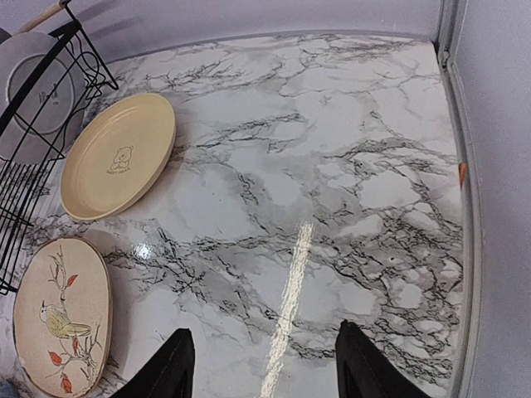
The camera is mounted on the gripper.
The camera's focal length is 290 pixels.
Operator: Which side should I shove the bird plate at <63, 302> from, right or left, so it slides out of the frame across the closer side edge?
A: left
B: right
Robot: B
Operator: Starting from the centre of the picture, which direction leads toward the bird plate at <63, 302>, right or left?
A: right
B: left
Robot: B
